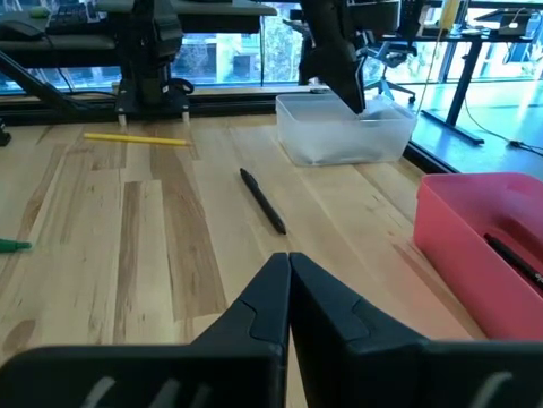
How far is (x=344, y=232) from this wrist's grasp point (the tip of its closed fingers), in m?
0.295

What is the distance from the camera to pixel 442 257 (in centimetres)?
34.1

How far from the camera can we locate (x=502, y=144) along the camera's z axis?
2978mm

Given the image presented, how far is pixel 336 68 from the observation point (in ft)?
1.519

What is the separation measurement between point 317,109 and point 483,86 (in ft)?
13.898

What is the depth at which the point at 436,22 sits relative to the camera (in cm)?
252.3

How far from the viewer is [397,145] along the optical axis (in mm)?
540

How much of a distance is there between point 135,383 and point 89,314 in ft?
0.931

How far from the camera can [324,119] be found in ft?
2.042

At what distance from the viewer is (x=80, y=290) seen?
0.977 ft

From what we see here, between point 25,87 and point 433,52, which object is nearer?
point 25,87

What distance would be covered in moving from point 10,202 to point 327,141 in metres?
0.394

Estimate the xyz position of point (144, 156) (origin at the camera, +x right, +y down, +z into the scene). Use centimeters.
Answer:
(-18.1, -6.7, 51.4)

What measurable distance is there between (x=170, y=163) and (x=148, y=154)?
0.144 feet

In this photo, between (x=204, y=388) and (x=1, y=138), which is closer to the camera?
(x=204, y=388)

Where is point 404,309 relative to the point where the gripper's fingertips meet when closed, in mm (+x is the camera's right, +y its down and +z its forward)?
(104, 69, 199)

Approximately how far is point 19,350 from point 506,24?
128.49 inches

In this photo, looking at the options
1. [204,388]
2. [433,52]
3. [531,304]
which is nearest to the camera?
[204,388]

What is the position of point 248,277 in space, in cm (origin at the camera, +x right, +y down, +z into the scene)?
(-2.1, 6.5, 32.8)

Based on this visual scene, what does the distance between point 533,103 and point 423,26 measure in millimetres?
2231

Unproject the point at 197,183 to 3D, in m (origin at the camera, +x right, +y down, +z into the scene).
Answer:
(-0.094, -0.027, 0.463)

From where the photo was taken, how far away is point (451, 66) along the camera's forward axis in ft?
12.068

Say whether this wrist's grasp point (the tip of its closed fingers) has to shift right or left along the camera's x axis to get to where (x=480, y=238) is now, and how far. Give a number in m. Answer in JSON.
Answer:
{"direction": "right", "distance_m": 0.154}

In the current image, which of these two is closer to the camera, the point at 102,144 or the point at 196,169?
the point at 196,169

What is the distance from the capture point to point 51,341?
10.04 inches

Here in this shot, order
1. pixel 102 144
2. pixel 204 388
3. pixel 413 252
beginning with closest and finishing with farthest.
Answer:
pixel 204 388 < pixel 413 252 < pixel 102 144

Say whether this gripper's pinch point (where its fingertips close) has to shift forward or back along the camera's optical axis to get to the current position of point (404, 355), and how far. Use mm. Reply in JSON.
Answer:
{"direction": "back", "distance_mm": 69}
